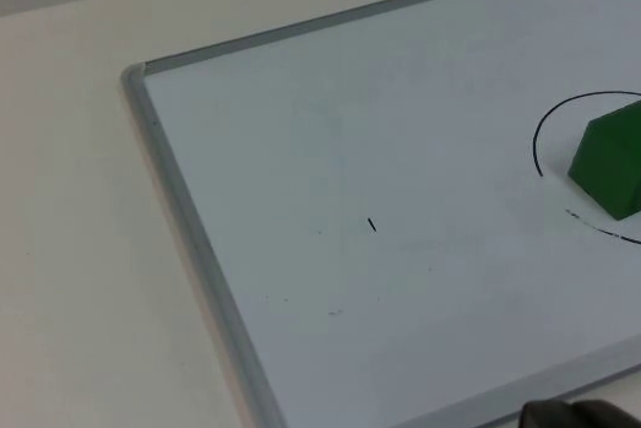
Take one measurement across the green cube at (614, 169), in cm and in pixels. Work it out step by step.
Actual span: about 7.0 cm
Edges: (614, 110), (614, 218)
Span in pixels = 218 - 110 = 108 px
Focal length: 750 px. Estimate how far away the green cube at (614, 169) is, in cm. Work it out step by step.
Depth = focal length * actual span / span in pixels = 750 * 7.0 / 108 = 48.6 cm
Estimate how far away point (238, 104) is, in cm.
59.4
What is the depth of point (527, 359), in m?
0.434
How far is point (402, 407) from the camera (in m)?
0.417
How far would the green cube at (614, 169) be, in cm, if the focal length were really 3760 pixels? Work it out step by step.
Depth = focal length * actual span / span in pixels = 3760 * 7.0 / 108 = 243.7 cm
